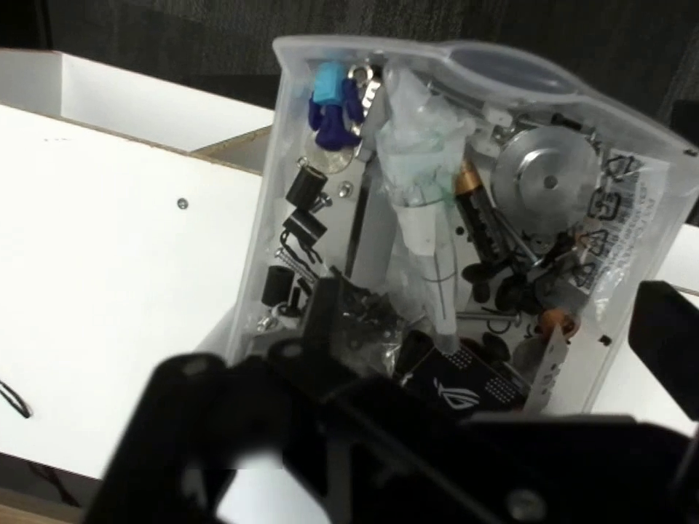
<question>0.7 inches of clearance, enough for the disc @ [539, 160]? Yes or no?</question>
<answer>No</answer>
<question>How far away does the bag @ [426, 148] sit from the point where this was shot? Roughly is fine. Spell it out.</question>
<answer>Eight inches</answer>
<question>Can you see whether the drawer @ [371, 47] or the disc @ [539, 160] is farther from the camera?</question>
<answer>The disc</answer>
